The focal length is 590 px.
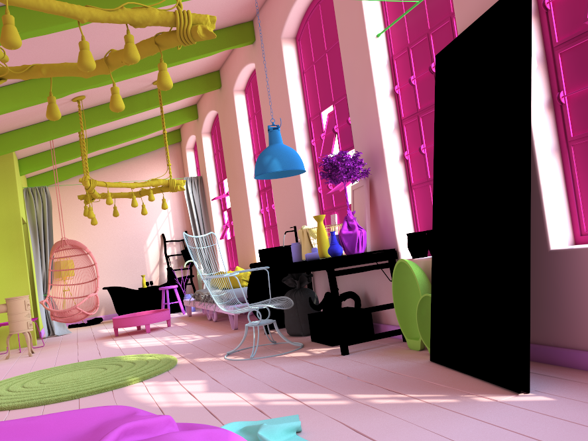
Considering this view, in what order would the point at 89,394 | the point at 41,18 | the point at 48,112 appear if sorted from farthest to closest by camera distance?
the point at 41,18 > the point at 89,394 > the point at 48,112

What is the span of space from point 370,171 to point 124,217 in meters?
9.07

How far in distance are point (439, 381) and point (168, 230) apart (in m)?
10.8

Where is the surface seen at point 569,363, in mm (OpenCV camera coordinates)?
(1619, 839, 3403)

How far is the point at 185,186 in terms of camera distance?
12.0m

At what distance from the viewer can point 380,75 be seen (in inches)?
207

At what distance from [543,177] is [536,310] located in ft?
2.74

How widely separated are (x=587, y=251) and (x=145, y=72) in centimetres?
598

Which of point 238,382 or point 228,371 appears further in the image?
point 228,371

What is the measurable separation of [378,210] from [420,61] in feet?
4.46

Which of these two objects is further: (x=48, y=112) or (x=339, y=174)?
(x=339, y=174)

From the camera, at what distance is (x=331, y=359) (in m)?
4.73

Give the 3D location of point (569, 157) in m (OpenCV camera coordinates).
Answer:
(1.67, -0.38, 3.55)

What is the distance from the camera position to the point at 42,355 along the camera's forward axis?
25.9 feet

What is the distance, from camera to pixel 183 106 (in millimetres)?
11667

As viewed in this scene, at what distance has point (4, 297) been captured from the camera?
941cm

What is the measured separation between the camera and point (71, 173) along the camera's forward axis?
1286 centimetres

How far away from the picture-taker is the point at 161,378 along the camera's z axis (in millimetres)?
4970

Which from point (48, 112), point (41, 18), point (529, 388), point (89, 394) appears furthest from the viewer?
point (41, 18)

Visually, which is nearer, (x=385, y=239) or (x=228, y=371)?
(x=228, y=371)

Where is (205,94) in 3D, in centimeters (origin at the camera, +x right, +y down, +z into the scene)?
(-165, -236, 1107)

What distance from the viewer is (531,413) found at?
8.89 feet

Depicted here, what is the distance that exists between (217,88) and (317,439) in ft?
26.4
